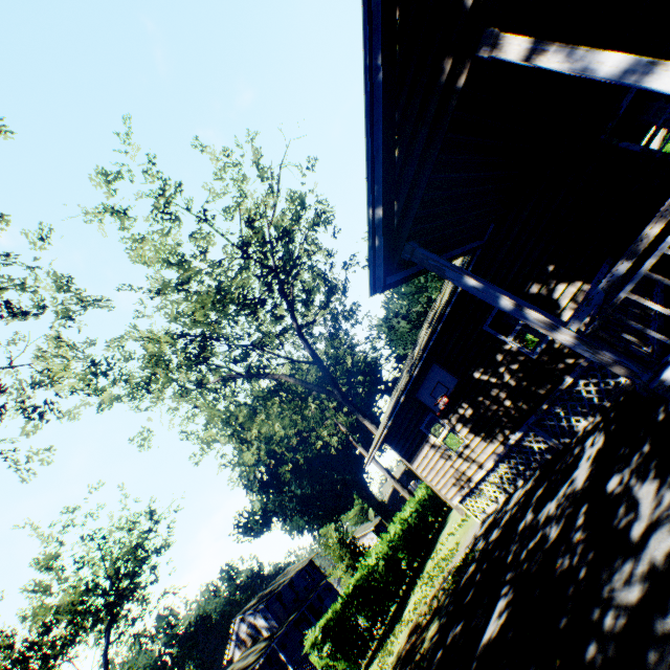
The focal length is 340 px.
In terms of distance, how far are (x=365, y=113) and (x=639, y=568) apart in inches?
247

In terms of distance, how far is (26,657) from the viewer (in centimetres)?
2883

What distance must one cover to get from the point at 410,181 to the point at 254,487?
44.2 metres

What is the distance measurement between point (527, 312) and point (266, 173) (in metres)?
19.8

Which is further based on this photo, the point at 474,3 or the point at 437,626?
the point at 437,626

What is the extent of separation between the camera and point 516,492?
10695mm

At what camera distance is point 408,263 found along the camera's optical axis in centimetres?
566

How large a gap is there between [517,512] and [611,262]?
681cm

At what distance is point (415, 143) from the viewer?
4.56 m

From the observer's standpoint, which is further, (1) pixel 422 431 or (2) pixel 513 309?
(1) pixel 422 431

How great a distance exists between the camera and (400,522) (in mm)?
20844

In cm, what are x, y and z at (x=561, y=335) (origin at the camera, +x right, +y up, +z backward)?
(283, -1, -418)

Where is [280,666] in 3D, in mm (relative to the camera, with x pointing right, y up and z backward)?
(-5973, -36008, -36406)

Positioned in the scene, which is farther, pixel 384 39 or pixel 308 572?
pixel 308 572

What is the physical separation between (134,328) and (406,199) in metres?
17.4

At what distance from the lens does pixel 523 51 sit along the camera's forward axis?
351cm

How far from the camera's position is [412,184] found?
477 cm

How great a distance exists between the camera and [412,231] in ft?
16.8

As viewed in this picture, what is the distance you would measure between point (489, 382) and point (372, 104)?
28.8 feet

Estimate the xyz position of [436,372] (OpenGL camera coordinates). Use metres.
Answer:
(3.37, -1.24, -11.18)

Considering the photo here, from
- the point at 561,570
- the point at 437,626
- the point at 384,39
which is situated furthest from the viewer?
the point at 437,626

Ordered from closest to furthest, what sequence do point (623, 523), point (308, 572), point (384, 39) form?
point (384, 39), point (623, 523), point (308, 572)

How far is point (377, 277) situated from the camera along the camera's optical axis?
5098 mm
